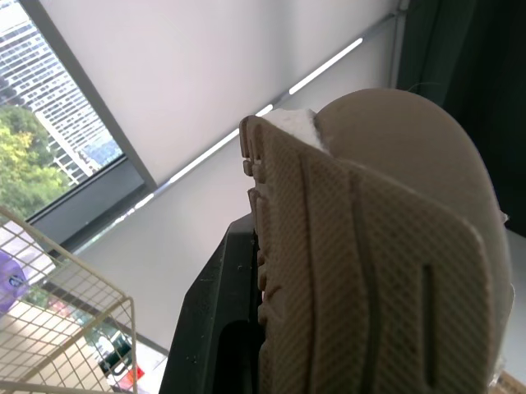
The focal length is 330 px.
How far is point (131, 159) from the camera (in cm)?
101.8
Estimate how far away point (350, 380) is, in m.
0.051
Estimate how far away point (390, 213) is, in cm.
5.1
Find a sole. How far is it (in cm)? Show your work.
Location: (373, 274)
Endpoints: (258, 259), (483, 250)
Apparent size = sqrt((483 - 258)^2 + (259 - 250)^2) = 225 px
Actual size: about 3.8 cm
Depth = focal length * actual size / apparent size = 330 * 3.8 / 225 = 5.6 cm
